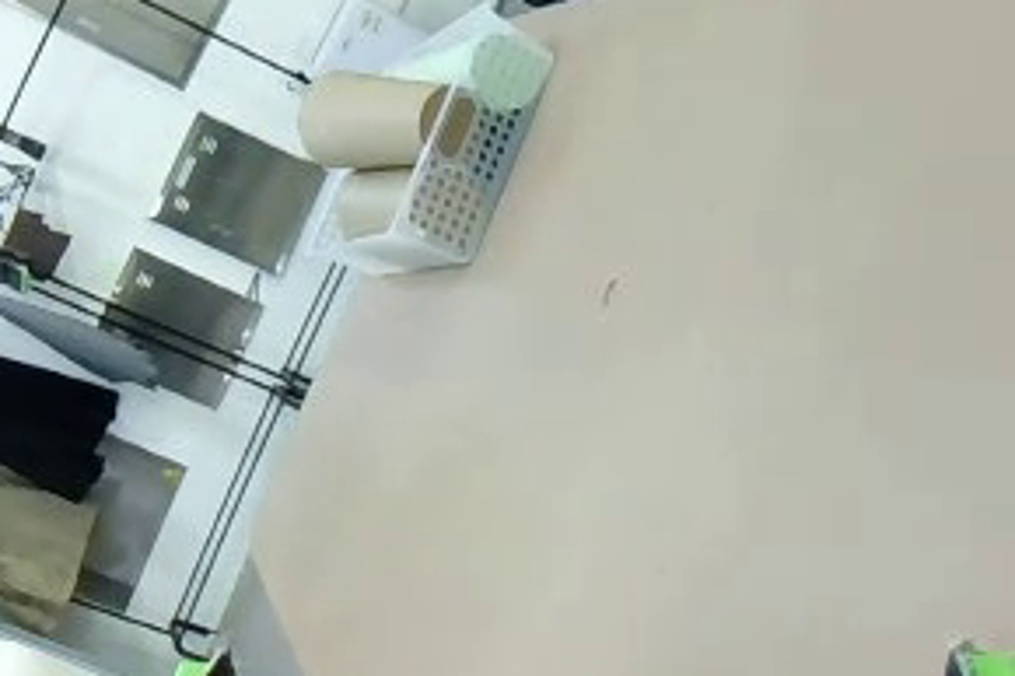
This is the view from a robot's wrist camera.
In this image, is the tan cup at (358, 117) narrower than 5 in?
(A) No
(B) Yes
B
